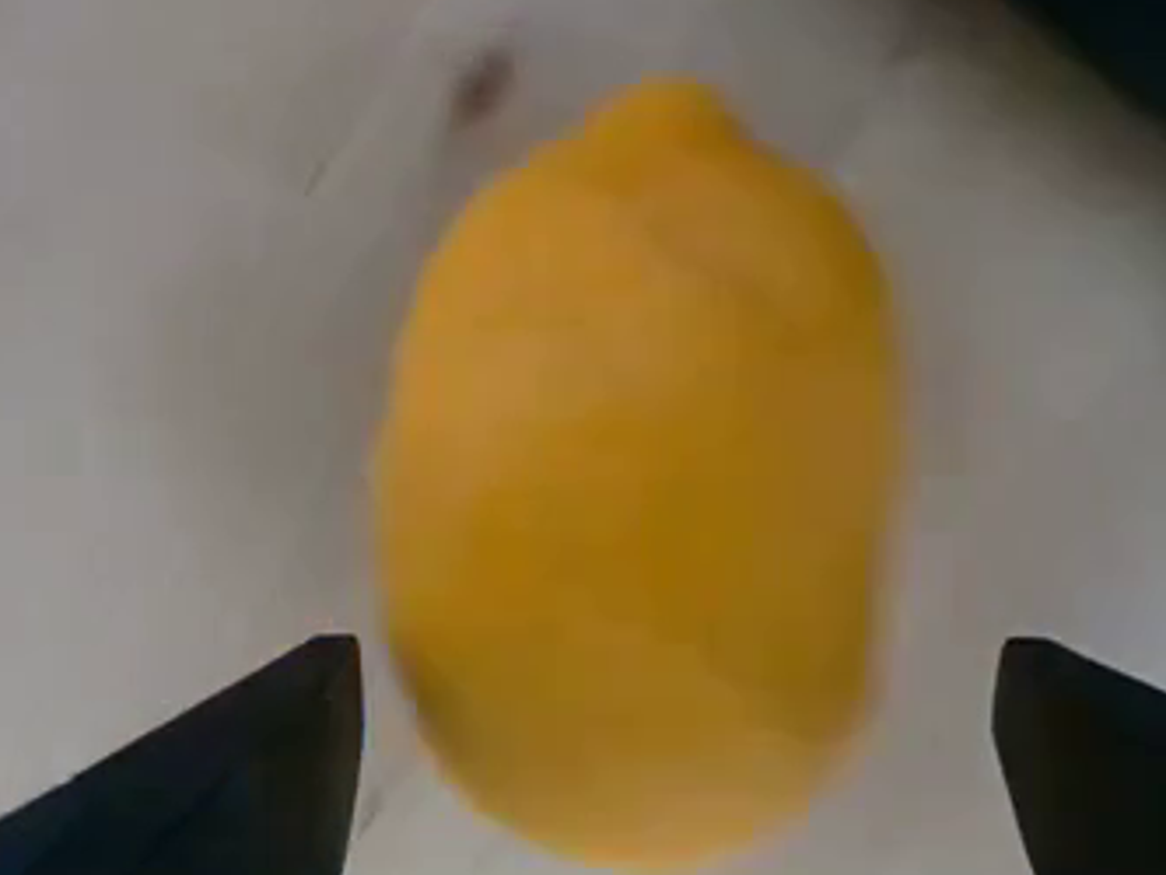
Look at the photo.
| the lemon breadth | 5 cm |
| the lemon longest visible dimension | 7 cm |
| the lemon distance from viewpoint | 10 cm |
